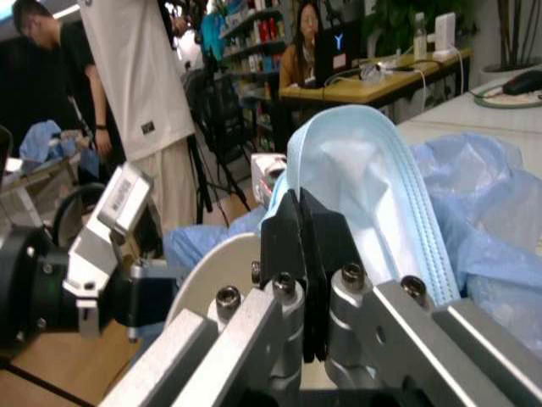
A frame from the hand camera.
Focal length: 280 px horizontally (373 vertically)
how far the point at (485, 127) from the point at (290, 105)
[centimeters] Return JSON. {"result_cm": 155.4}
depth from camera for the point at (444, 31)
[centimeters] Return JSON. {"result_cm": 152.4}
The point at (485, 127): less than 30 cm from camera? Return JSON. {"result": false}
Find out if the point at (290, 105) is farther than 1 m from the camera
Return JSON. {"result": true}
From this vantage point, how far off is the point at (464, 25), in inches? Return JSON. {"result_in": 98.4}
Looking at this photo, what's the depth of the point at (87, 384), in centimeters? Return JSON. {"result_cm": 146.3}
